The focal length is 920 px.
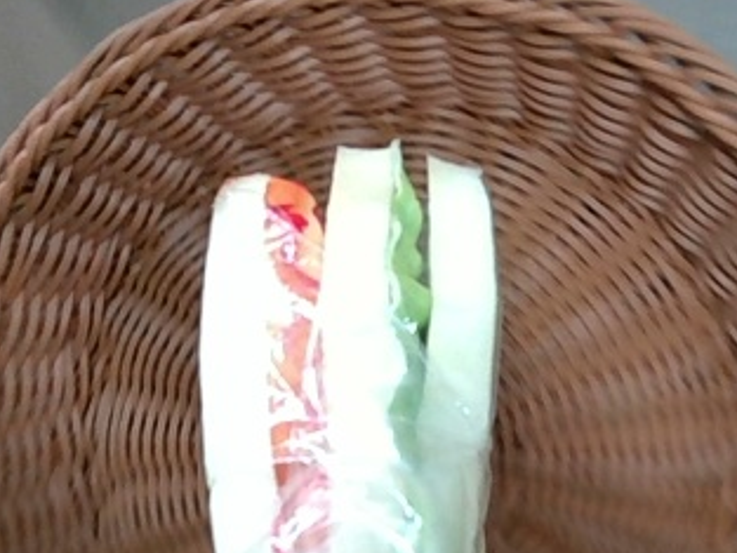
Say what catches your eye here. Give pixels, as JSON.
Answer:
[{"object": "clear-wrapped sandwich", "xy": [352, 429]}]

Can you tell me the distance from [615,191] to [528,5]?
7.1cm

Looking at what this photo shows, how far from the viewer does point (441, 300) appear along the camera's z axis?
151 millimetres

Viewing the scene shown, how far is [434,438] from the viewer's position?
0.436ft

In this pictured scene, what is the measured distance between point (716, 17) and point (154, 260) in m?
0.204

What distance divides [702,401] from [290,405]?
0.183m

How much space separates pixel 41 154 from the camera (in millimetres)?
280

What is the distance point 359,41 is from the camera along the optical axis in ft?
0.903

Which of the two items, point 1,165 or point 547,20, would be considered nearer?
point 547,20

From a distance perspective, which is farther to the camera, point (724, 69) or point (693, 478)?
point (693, 478)

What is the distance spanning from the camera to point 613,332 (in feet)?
0.926

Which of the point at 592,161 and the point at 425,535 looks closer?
the point at 425,535

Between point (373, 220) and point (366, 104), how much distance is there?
0.147m

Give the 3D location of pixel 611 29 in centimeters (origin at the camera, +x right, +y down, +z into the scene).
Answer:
(6.6, -6.7, 24.2)

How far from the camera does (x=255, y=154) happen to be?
0.309 metres

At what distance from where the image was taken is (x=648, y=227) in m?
0.283

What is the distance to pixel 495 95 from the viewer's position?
0.284 metres

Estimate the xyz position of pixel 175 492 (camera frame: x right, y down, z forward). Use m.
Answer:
(-0.064, 0.073, 0.312)
